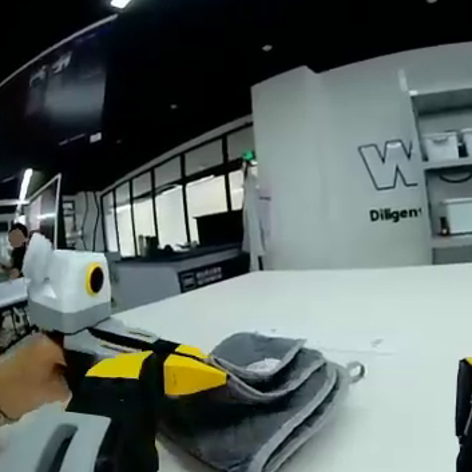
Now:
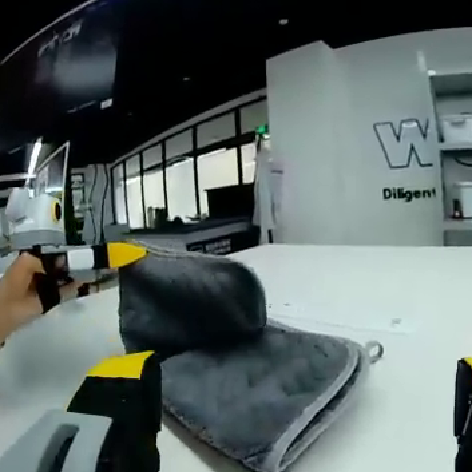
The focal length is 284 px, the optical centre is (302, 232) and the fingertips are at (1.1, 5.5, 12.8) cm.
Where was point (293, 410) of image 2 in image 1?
[272, 425]
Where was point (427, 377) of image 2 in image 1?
[409, 395]
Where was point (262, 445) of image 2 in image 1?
[244, 456]
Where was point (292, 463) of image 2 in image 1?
out of view
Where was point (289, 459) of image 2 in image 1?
[270, 469]
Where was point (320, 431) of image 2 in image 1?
[298, 444]
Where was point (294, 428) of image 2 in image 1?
[274, 441]
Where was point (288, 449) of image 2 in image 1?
[268, 460]
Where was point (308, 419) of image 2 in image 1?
[286, 433]
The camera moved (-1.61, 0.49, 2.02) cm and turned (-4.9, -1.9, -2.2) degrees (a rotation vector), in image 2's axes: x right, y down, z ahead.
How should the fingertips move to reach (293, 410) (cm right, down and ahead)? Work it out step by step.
Same point in image 1: (272, 425)
Lens distortion: too large to triangulate
Depth ~ 17.7 cm
Right of the camera ~ -0.7 cm
Down from the camera ~ 13.0 cm
Offset = (right, down, depth) - fingertips = (-0.7, 13.0, 17.7) - (1.1, 5.5, 12.8) = (-1.8, 7.5, 4.9) cm
Is that point where the fingertips would close? no
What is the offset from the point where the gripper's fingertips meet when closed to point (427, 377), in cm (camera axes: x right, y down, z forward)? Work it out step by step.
Same point in image 1: (409, 395)
Lens distortion: too large to triangulate
Depth ~ 25.2 cm
Right of the camera ~ 13.3 cm
Down from the camera ~ 15.4 cm
Offset = (right, down, depth) - fingertips = (13.3, 15.4, 25.2) - (1.1, 5.5, 12.8) = (12.2, 9.9, 12.4) cm
Is that point where the fingertips would close? no
